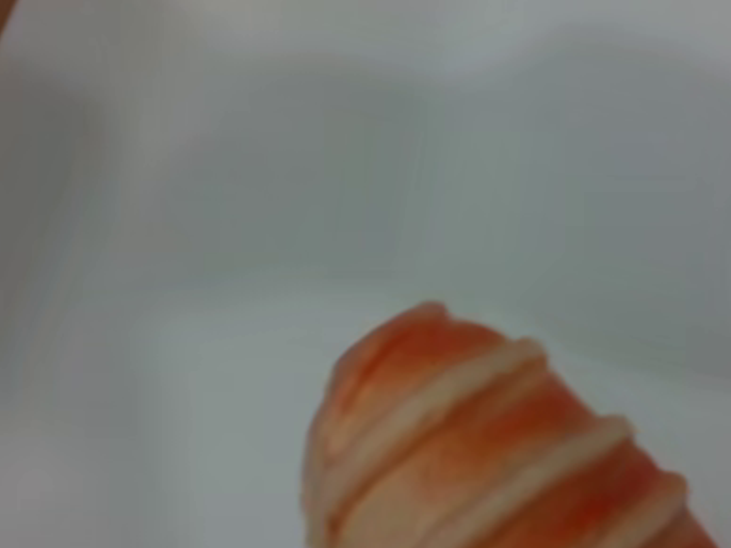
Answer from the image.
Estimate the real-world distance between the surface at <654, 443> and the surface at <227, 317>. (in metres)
0.118
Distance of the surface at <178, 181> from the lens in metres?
0.321
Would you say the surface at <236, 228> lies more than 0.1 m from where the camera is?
Yes
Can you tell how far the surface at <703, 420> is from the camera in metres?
0.304
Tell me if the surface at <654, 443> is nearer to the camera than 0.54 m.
Yes
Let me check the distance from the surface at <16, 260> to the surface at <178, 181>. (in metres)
0.048
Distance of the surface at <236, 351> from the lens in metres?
0.295
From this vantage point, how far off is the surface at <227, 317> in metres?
0.300
